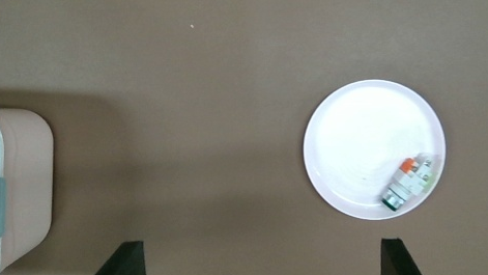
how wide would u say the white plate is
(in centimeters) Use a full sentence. The white plate measures 18.5 cm across.
